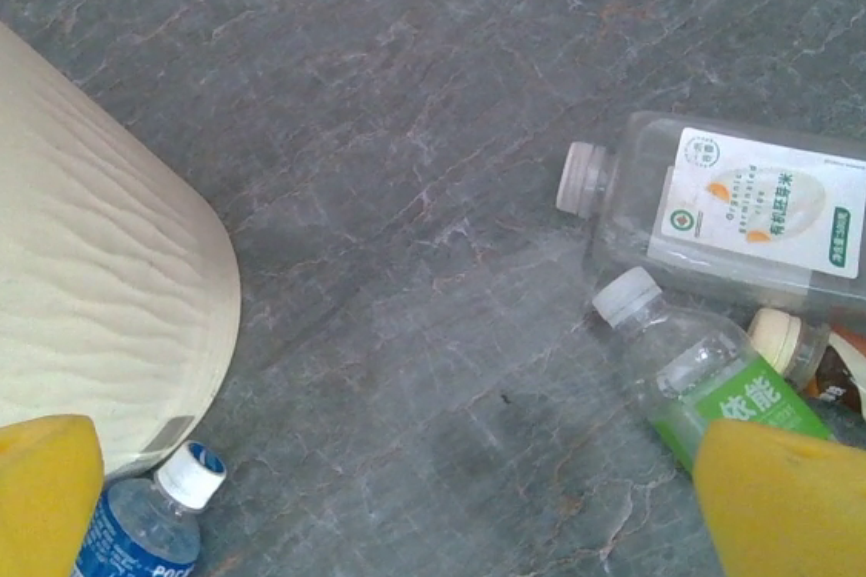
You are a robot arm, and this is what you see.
[request] what's the side-to-side gap from the fingers to the white label at x=745, y=217
I need it in centimeters. Answer in a sentence.
[reply] The TCP must translate sideways to align with the white label at x=745, y=217, by 17.0 centimeters to the right.
[request] Which direction and how far sideways to align the fingertips with the small cream-capped bottle at x=791, y=348? I need it in centimeters. Answer in a sentence.
[reply] In the left-right direction, the small cream-capped bottle at x=791, y=348 is displaced from the claw by 19.0 centimeters to the right.
[request] The gripper needs to line up with the green-label bottle at x=699, y=386; what side-to-side move does that take? I need it in centimeters. Answer in a sentence.
[reply] The off-center distance of the green-label bottle at x=699, y=386 from the gripper centerline is 13.6 centimeters to the right.
[request] How far ahead along the tool axis is the small cream-capped bottle at x=791, y=348 from the TCP? I need it in centimeters. Answer in a sentence.
[reply] The fingertips would come level with the small cream-capped bottle at x=791, y=348 after a forward move of 16.3 centimeters.
[request] The white label at x=745, y=217 — how far ahead of the fingertips along the approach axis? I need it in centimeters. Answer in a sentence.
[reply] Only counting the approach direction, the white label at x=745, y=217 is forward of the fingertip plane by 19.5 centimeters.
